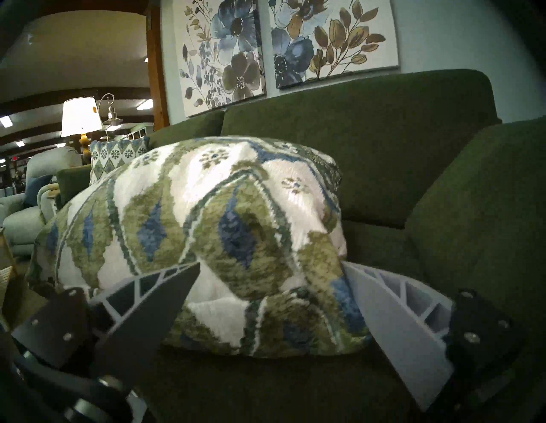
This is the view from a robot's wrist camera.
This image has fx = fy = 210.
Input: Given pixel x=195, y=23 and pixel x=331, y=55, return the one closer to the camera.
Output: pixel x=331, y=55
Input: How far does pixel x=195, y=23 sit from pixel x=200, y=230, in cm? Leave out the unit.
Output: 179.3
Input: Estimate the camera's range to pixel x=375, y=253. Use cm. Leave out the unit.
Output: 39.5
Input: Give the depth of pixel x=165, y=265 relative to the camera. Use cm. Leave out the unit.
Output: 15.0
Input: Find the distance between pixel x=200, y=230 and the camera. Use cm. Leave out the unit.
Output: 14.4
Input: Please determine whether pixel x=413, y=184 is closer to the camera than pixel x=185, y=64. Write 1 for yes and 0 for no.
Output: 1
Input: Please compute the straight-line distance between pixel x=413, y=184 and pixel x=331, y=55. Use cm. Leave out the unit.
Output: 74.4
